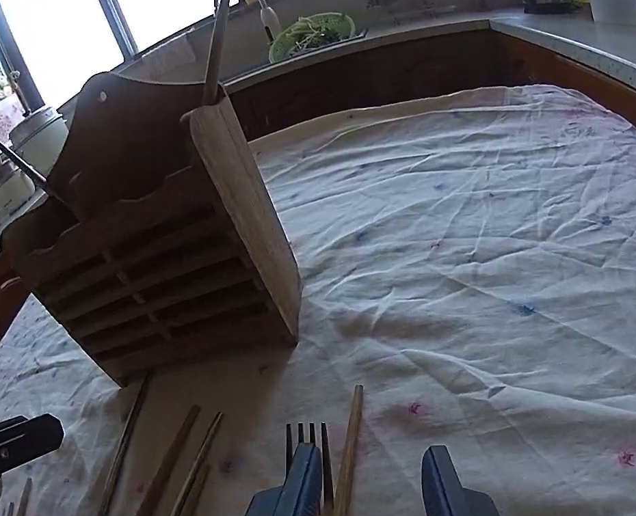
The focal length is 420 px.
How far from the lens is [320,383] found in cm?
20.8

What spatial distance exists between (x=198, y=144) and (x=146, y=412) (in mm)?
165

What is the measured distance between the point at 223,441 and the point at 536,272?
0.195m

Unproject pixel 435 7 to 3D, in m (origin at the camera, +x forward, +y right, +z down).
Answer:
(1.298, 0.381, -0.936)

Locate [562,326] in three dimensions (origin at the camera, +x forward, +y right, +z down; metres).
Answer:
(0.180, 0.119, 0.029)

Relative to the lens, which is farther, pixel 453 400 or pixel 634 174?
pixel 634 174

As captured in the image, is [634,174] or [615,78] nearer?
[634,174]

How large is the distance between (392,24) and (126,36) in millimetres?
1342

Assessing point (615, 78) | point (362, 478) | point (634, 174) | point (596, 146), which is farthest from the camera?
point (615, 78)

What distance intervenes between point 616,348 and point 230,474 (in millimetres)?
196

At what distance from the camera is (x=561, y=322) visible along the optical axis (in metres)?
0.182

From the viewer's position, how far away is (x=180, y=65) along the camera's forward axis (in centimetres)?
165.3

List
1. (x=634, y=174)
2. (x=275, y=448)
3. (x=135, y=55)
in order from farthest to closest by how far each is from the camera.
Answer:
(x=135, y=55) > (x=634, y=174) > (x=275, y=448)

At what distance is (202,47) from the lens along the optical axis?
5.296 feet

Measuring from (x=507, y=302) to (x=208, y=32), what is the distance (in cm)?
179.9

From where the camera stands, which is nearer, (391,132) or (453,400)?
(453,400)

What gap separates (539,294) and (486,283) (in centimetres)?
3.1

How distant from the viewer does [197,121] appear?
18.1 centimetres

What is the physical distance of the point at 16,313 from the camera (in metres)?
1.022

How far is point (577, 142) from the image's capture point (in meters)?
0.327

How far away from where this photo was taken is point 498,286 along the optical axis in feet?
0.716

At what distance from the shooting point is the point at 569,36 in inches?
22.00

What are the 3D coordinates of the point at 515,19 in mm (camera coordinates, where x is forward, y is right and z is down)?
(876, 467, -647)
